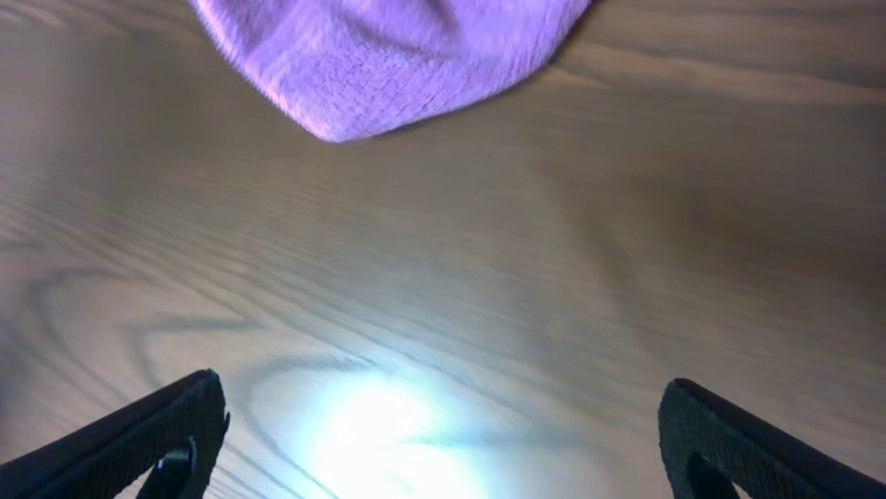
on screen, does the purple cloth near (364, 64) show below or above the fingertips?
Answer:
above
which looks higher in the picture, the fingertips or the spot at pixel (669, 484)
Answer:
the fingertips
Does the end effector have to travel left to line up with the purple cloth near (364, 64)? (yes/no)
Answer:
yes
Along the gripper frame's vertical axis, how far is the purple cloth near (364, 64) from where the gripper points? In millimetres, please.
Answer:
up by 59
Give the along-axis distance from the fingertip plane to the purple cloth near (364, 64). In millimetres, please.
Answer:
223
